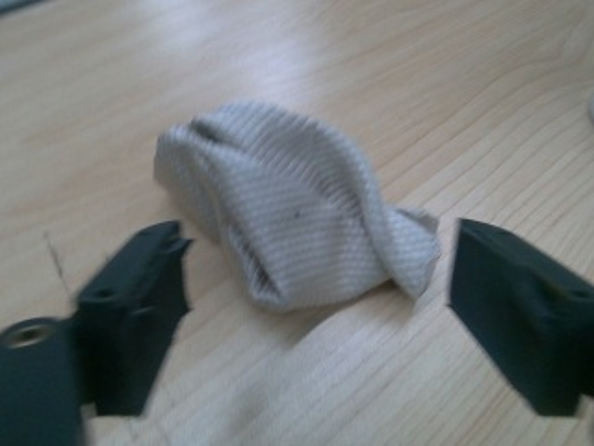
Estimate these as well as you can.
Question: What is the true 3D distance from point (210,86) to point (154,426)? Roughly is fine.
Answer: Roughly 0.20 m.

Question: depth check: point (392,311) vs point (154,426), which is farther
Answer: Point (392,311).

Question: For this image, determine the depth of point (166,326). Roughly is fine.
Answer: Roughly 0.08 m.

